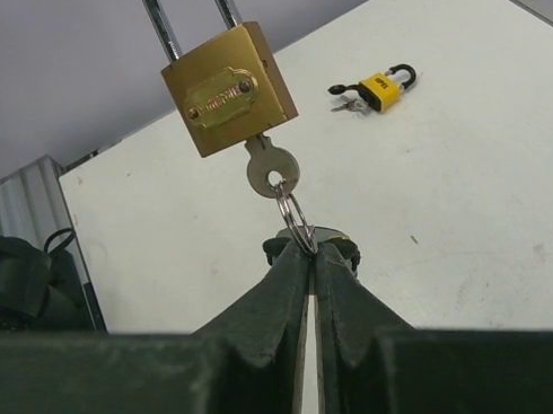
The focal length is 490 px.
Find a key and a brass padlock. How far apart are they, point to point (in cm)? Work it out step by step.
Key: pixel (272, 159), depth ≈ 13.4 cm
Brass padlock: pixel (226, 80), depth ≈ 12.1 cm
Gap across the image ≈ 2.1 cm
Depth gap = 13.4 - 12.1 = 1.3 cm
Total distance = sqrt(gap across the image^2 + depth gap^2) = sqrt(2.1^2 + 1.3^2) = 2.5 cm
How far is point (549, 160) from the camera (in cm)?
56.4
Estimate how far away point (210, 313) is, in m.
0.545
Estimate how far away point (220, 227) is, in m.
0.606
